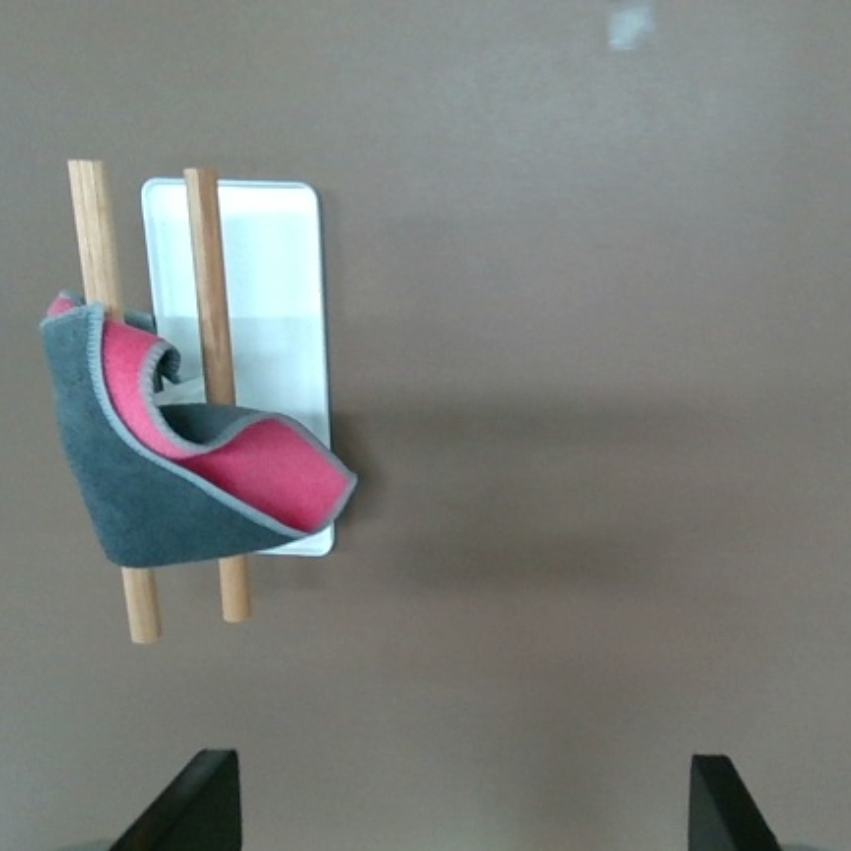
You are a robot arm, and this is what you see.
Depth reading at the small white tray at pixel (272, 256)?
[A] 185 mm
[B] 294 mm
[C] 741 mm
[D] 467 mm
Answer: D
how much do i slide the jaws over and up or down so they're lined up on the small white tray
[A] left 141 mm, then up 173 mm
[B] left 141 mm, then down 173 mm
[C] right 141 mm, then up 173 mm
[D] right 141 mm, then down 173 mm
Answer: A
How much more must the gripper move forward for its fingers to be level with the cloth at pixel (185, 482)?
[A] 125 mm
[B] 194 mm
Answer: B
The cloth: left or right of the hand?
[A] left
[B] right
Answer: A
Up or down, going by the wrist camera, to point the end effector at the cloth?
[A] down
[B] up
Answer: B
